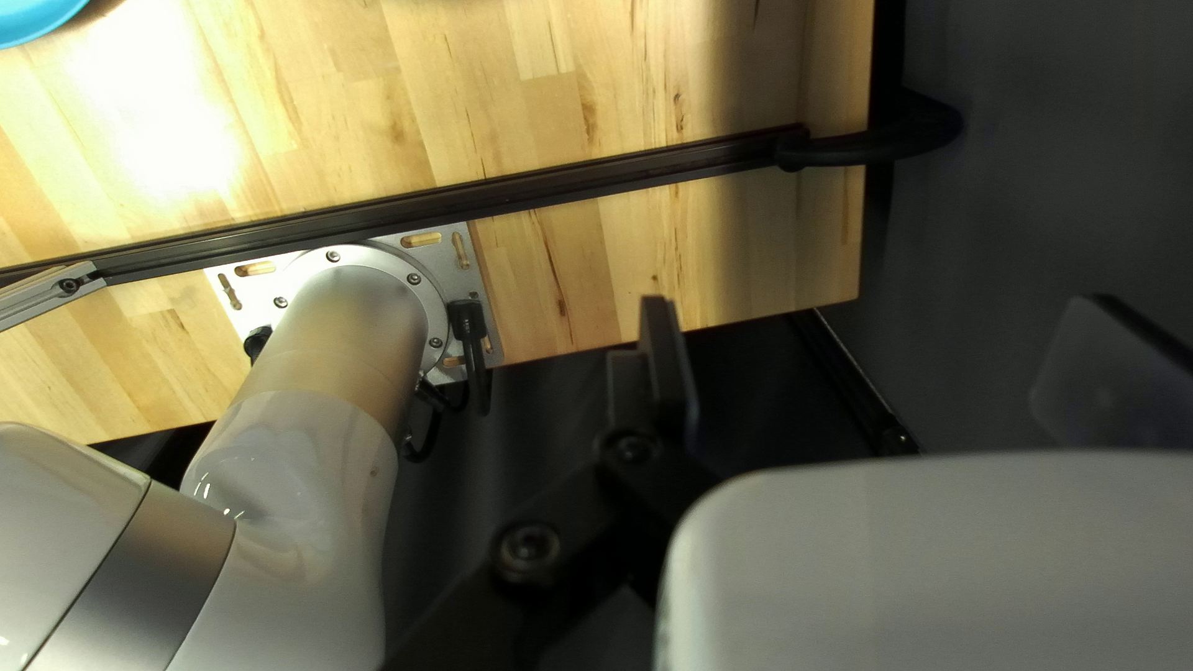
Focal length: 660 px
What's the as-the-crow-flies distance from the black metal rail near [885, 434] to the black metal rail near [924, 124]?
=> 34.0 cm
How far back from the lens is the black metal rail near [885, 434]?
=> 65.3 cm
